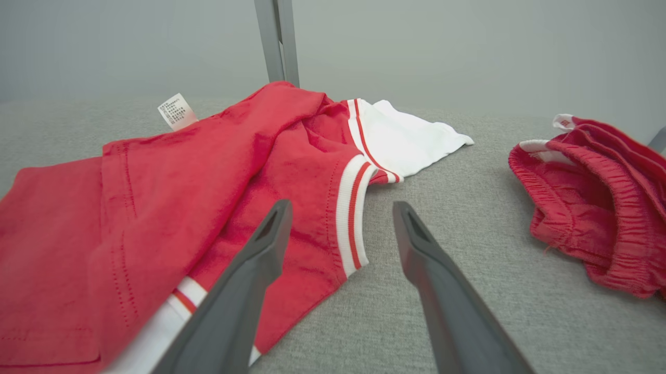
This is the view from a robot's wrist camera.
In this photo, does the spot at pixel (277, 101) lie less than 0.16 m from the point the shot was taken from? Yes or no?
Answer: no
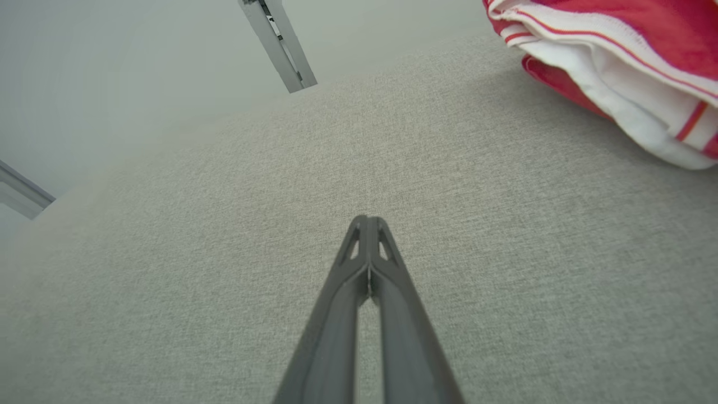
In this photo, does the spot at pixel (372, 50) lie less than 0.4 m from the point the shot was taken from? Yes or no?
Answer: no
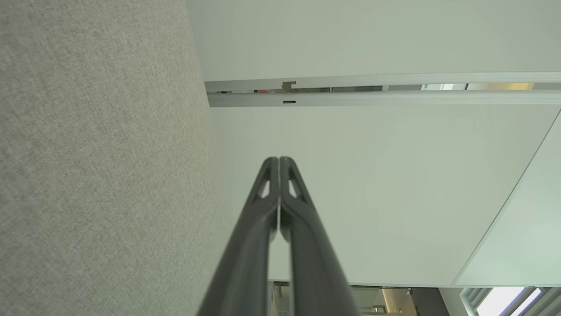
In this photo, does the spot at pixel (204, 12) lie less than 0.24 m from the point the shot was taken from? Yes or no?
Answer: no
